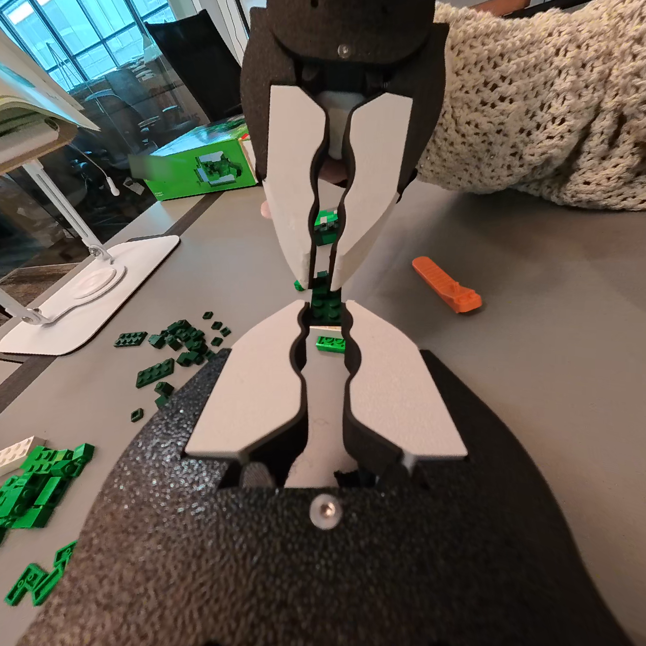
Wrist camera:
Which one is more in the foreground, the dark green studded plate at (326, 313) or the knitted sleeve at (541, 105)? The dark green studded plate
How far away from the viewer does the green box at (206, 164) sit (mm)? Spell it out. Four hundred eighty-three millimetres
Can you see whether the bright green brick at (330, 344) or the grey table at (489, 367) is farther from the camera? The bright green brick
Could you estimate how far the orange brick separator at (447, 285) is from the camera (mm)? Spell it out. Two hundred six millimetres
